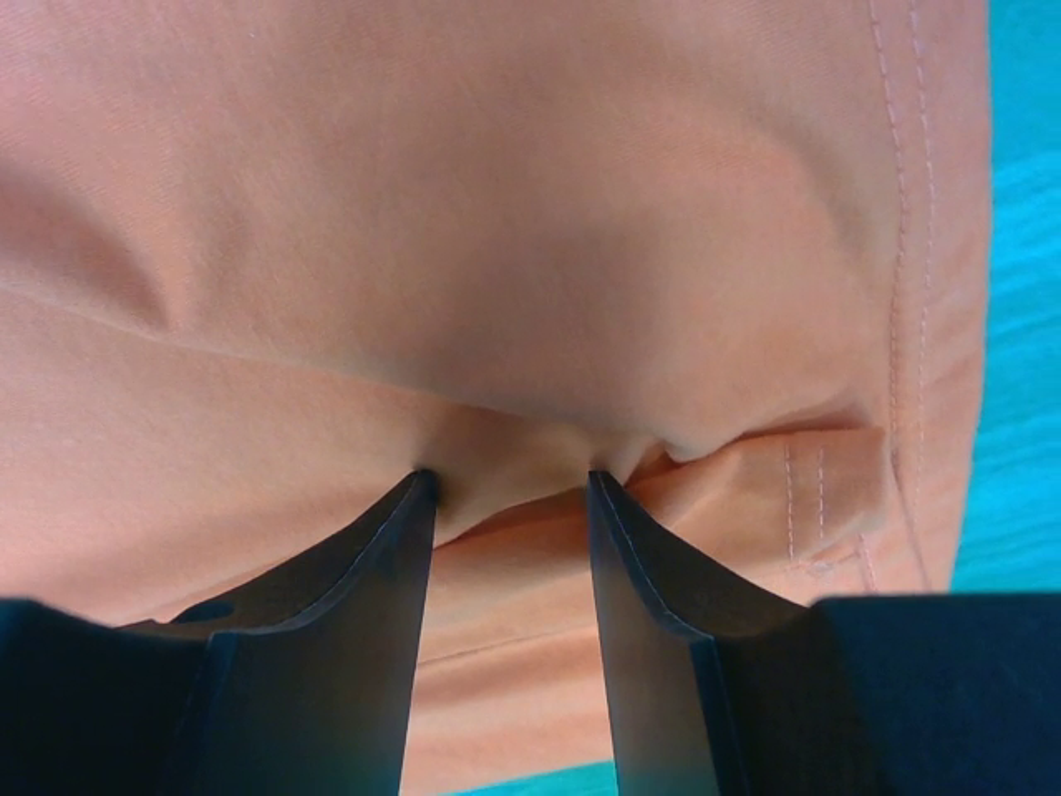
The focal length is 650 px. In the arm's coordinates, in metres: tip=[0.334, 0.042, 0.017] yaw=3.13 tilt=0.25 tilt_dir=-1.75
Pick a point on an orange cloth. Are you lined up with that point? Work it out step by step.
Orange cloth: at (329, 247)
Going straight down, the gripper lands at: (508, 487)
Offset right in the image ≈ -0.030 m
Offset up in the image ≈ 0.060 m
Image right, in the arm's axes = (cos(yaw), sin(yaw)) = (cos(3.13), sin(3.13)) = (-1.000, 0.012)
Image up, in the arm's axes = (-sin(yaw), cos(yaw)) = (-0.012, -1.000)
Move = offset right * image right + offset up * image up = -0.030 * (-1.000, 0.012) + 0.060 * (-0.012, -1.000) = (0.029, -0.060) m
New position = tip + move = (0.334, 0.042) + (0.029, -0.060) = (0.363, -0.018) m
Length of the move = sqrt(0.029^2 + (-0.060)^2) = 0.067 m
Lined up (within 0.02 m)? 0.067 >= 0.02, so no
